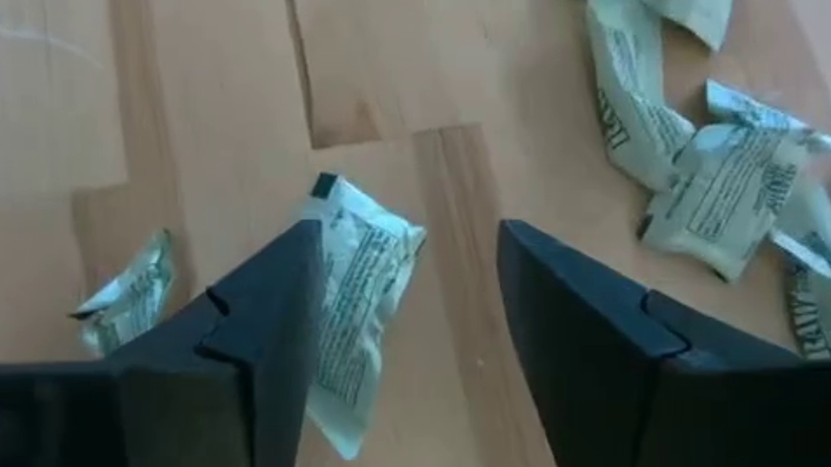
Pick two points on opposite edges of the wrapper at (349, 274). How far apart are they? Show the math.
Actual span ≈ 4.9 cm
Opposite edges: (307, 415), (372, 198)
Span in the image = √((372 - 307)² + (415 - 198)²) = 227 px
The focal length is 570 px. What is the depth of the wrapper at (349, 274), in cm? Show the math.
Distance from the camera = focal length · actual span / span in the image = 570 · 4.9 / 227 = 12.3 cm
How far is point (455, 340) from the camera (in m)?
0.132
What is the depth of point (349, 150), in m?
0.139
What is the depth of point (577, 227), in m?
0.141
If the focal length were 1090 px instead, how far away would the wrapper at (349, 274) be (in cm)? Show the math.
Distance from the camera = focal length · actual span / span in the image = 1090 · 4.9 / 227 = 23.5 cm
